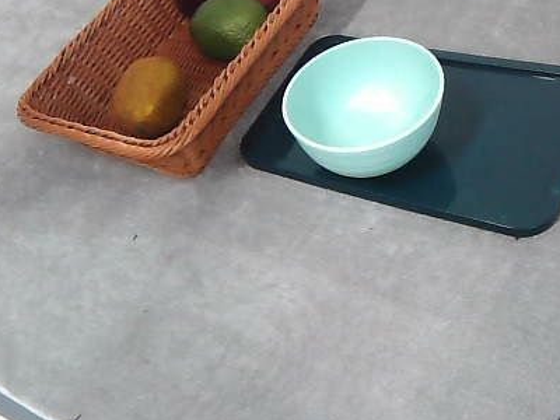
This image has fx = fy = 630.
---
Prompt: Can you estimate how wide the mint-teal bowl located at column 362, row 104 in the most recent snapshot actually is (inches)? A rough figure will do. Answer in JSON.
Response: {"estimate_in": 5}

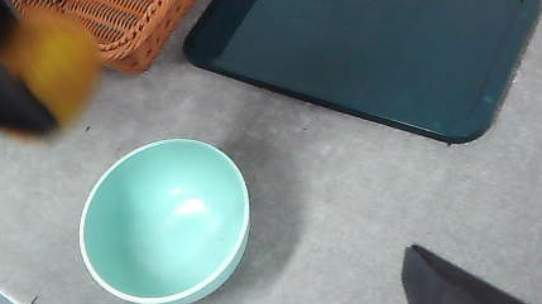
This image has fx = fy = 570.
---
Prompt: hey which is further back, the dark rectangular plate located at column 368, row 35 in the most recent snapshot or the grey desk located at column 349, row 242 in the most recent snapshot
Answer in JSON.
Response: {"estimate": "dark rectangular plate"}

